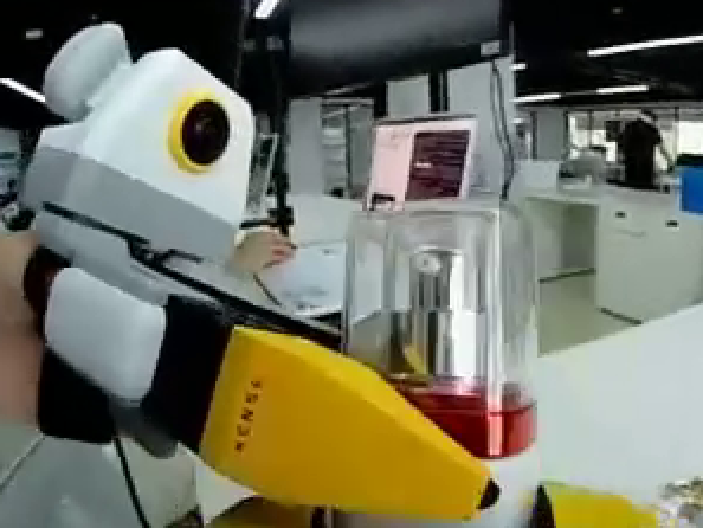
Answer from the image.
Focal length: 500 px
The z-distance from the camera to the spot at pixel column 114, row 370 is 4 in.
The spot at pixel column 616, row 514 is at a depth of 3 in.
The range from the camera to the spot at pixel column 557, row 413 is 22 in.
